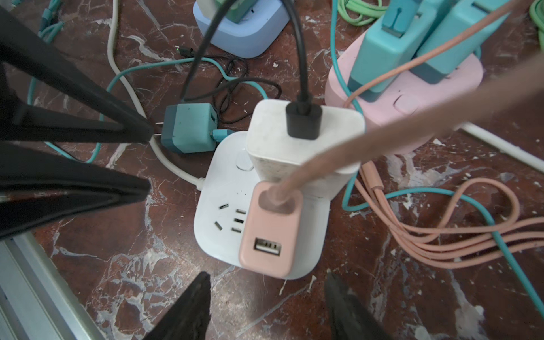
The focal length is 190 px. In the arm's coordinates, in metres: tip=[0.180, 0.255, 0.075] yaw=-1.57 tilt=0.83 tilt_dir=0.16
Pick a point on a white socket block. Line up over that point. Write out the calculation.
White socket block: pixel (224, 235)
Going straight down, the gripper lands at: (263, 280)
Error right in the image ~ -0.035 m
Error up in the image ~ 0.022 m
Image right, in the arm's axes = (cos(yaw), sin(yaw)) = (cos(-1.57), sin(-1.57)) = (0.001, -1.000)
Image up, in the arm's axes = (-sin(yaw), cos(yaw)) = (1.000, 0.001)
Move = error right * image right + error up * image up = -0.035 * (0.001, -1.000) + 0.022 * (1.000, 0.001) = (0.022, 0.035) m
Target = tip + move = (0.180, 0.255) + (0.022, 0.035) = (0.202, 0.290) m
Distance to move = sqrt(0.022**2 + 0.035**2) = 0.041 m
Lined up to begin with (within 0.02 m)? 0.041 >= 0.02, so no
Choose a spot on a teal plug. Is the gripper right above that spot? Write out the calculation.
Teal plug: pixel (188, 129)
Going straight down, the gripper lands at: (263, 280)
Error right in the image ~ -0.075 m
Error up in the image ~ 0.109 m
Image right, in the arm's axes = (cos(yaw), sin(yaw)) = (cos(-1.57), sin(-1.57)) = (0.001, -1.000)
Image up, in the arm's axes = (-sin(yaw), cos(yaw)) = (1.000, 0.001)
Move = error right * image right + error up * image up = -0.075 * (0.001, -1.000) + 0.109 * (1.000, 0.001) = (0.109, 0.075) m
Target = tip + move = (0.180, 0.255) + (0.109, 0.075) = (0.289, 0.330) m
Distance to move = sqrt(0.109**2 + 0.075**2) = 0.132 m
Lined up (within 0.02 m)? 0.132 >= 0.02, so no
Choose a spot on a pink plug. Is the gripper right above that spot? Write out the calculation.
Pink plug: pixel (271, 235)
Going straight down, the gripper lands at: (263, 280)
Error right in the image ~ 0.006 m
Error up in the image ~ 0.019 m
Image right, in the arm's axes = (cos(yaw), sin(yaw)) = (cos(-1.57), sin(-1.57)) = (0.001, -1.000)
Image up, in the arm's axes = (-sin(yaw), cos(yaw)) = (1.000, 0.001)
Move = error right * image right + error up * image up = 0.006 * (0.001, -1.000) + 0.019 * (1.000, 0.001) = (0.019, -0.006) m
Target = tip + move = (0.180, 0.255) + (0.019, -0.006) = (0.199, 0.249) m
Distance to move = sqrt(0.019**2 + (-0.006)**2) = 0.01992 m
Lined up (within 0.02 m)? 0.01992 < 0.02, so yes
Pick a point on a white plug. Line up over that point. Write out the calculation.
White plug: pixel (273, 147)
Going straight down, the gripper lands at: (263, 280)
Error right in the image ~ 0.009 m
Error up in the image ~ 0.056 m
Image right, in the arm's axes = (cos(yaw), sin(yaw)) = (cos(-1.57), sin(-1.57)) = (0.001, -1.000)
Image up, in the arm's axes = (-sin(yaw), cos(yaw)) = (1.000, 0.001)
Move = error right * image right + error up * image up = 0.009 * (0.001, -1.000) + 0.056 * (1.000, 0.001) = (0.056, -0.009) m
Target = tip + move = (0.180, 0.255) + (0.056, -0.009) = (0.236, 0.246) m
Distance to move = sqrt(0.056**2 + (-0.009)**2) = 0.057 m
Lined up to begin with (within 0.02 m)? 0.057 >= 0.02, so no
